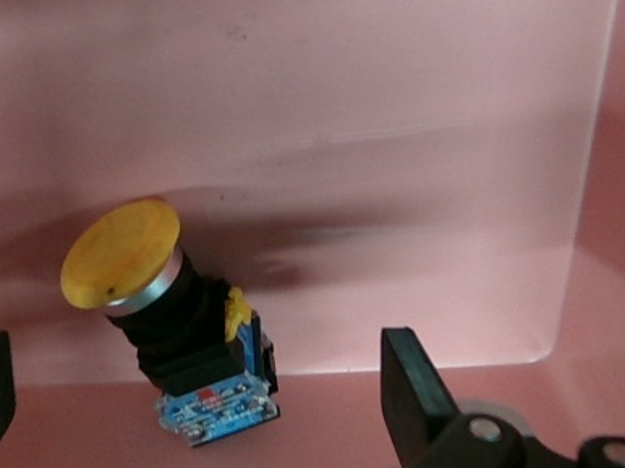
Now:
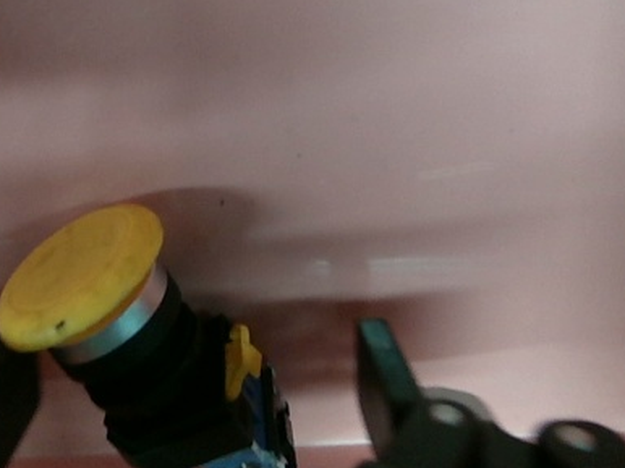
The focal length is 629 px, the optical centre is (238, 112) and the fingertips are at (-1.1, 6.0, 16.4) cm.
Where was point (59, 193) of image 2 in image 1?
[99, 188]
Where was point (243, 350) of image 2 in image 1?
[238, 305]
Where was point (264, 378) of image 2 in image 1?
[254, 324]
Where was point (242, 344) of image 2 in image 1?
[236, 300]
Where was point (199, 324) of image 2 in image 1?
[206, 286]
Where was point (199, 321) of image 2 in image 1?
[206, 284]
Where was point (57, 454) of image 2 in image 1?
[99, 381]
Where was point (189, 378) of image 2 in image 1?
[198, 325]
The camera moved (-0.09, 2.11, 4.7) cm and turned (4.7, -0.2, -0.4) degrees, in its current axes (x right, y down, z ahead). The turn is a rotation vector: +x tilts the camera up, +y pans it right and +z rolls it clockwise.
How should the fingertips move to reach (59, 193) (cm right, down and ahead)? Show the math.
Same point in image 1: (99, 188)
Lens distortion: small
Corrected for the turn = (99, 188) rotated by (-4.7, 0.2, 0.4) degrees = (99, 240)
Parallax in y = 240 - 193 = 47 px
Pixels from centre = 240 - 112 = 128 px
Depth = (focal length × move down - pixels from centre × move ahead) / parallax = (629 × 2.11 - 128 × 4.7) / 47 = (1327.19 - 601.6) / 47 = 725.59 / 47 = 15.4 cm
Right of the camera = (x - centre x) × depth / focal length = (59 - 238) × 15.4 / 629 = -4.4 cm
Down from the camera = (y - centre y) × depth / focal length = (193 - 112) × 15.4 / 629 = 2.0 cm
From the fingertips = (right, down, depth) - fingertips = (-4.4, 2.0, 15.4) - (-1.1, 6.0, 16.4) = (-3.3, -4.0, -1.0) cm
Would the fingertips close on that exact spot? no
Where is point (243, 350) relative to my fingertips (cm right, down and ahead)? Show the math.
Same point in image 1: (238, 305)
Lens distortion: small, but there's too little parallax to triangulate reliably
Estimated depth ≈ 14.9 cm
Right of the camera = (x - centre x) × depth / focal length = (243 - 238) × 14.9 / 629 = 0.1 cm
Down from the camera = (y - centre y) × depth / focal length = (350 - 112) × 14.9 / 629 = 5.6 cm
From the fingertips = (right, down, depth) - fingertips = (0.1, 5.6, 14.9) - (-1.1, 6.0, 16.4) = (1.2, -0.4, -1.5) cm
Would the fingertips close on that exact spot? yes
